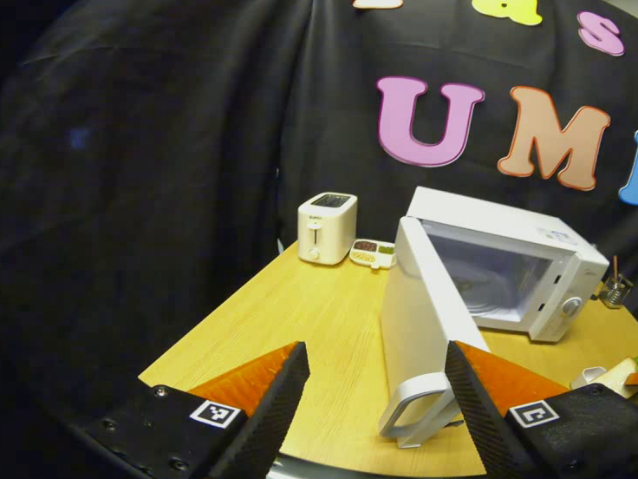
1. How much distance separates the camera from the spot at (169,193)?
About 0.597 metres
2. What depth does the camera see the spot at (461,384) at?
About 0.105 metres
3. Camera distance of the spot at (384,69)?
About 0.651 metres
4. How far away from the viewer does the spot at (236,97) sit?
About 0.648 metres
